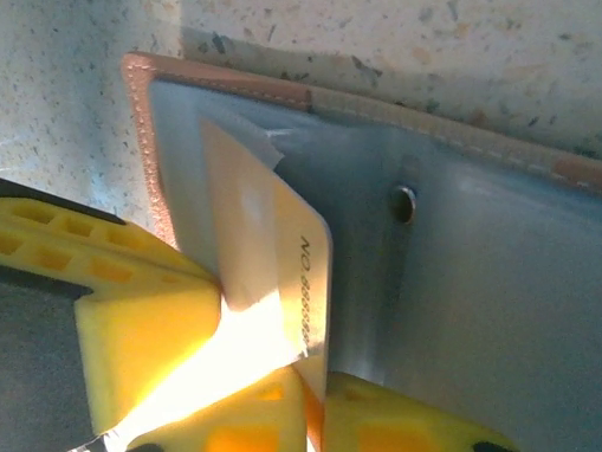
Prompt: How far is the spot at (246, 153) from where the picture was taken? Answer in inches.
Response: 3.6 in.

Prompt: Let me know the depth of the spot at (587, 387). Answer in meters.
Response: 0.062 m.

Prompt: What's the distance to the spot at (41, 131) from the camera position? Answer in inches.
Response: 8.0 in.

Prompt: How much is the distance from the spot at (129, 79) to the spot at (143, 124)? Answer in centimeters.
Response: 1.3 cm.

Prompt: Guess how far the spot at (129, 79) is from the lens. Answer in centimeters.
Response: 13.0 cm.

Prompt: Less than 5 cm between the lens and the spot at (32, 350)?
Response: No.

